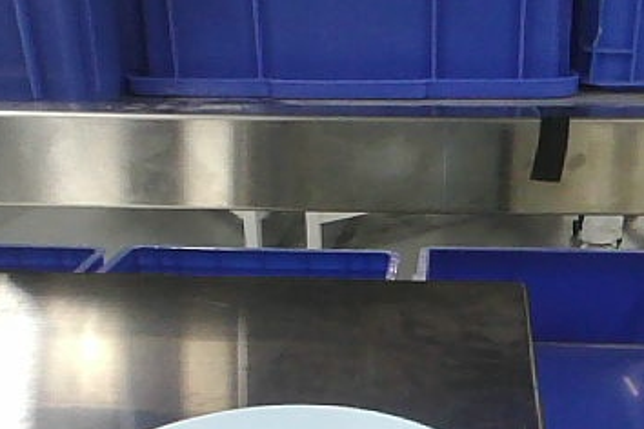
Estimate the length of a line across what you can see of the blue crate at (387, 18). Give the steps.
Real size ≈ 32.2 cm
Opposite edges: (146, 18), (570, 18)
Size in the image = 570 − 146 = 424 px
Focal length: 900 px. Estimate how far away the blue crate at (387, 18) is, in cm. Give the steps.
Distance = focal length × real size / size in the image = 900 × 32.2 / 424 = 68.3 cm
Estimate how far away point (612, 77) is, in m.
0.69
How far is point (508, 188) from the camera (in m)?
0.54
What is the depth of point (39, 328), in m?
0.52
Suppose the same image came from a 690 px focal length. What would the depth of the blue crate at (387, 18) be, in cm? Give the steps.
Distance = focal length × real size / size in the image = 690 × 32.2 / 424 = 52.4 cm
